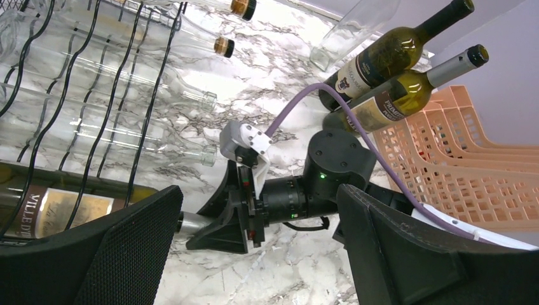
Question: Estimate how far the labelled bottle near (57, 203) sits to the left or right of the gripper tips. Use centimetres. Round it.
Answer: left: 21

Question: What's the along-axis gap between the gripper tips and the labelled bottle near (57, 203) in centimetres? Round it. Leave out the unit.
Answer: 6

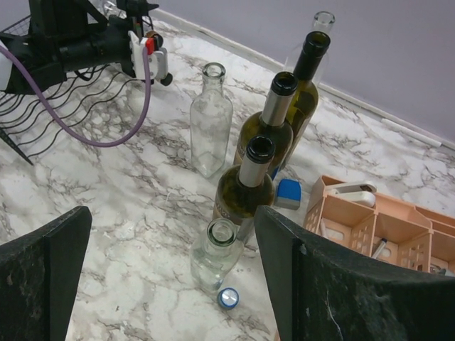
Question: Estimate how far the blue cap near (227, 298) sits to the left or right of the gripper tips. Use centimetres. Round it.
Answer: right: 7

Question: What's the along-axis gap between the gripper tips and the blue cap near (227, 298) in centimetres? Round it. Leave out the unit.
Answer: 7

